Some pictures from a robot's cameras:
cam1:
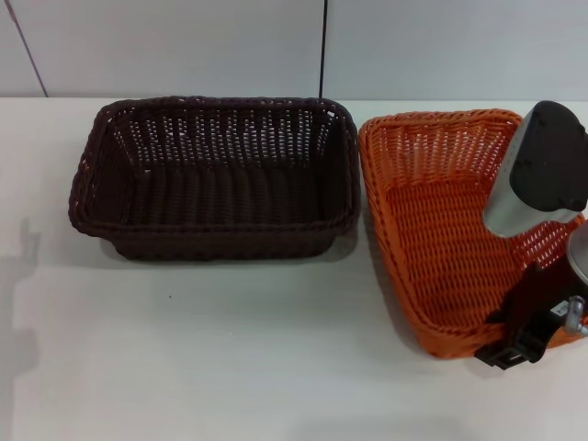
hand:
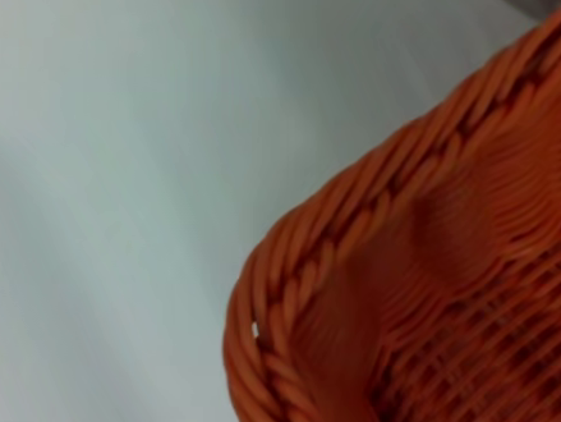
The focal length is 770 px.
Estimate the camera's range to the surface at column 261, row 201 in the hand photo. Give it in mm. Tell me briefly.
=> 258 mm, roughly.
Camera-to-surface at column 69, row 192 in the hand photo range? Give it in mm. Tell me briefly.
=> Somewhere near 258 mm.
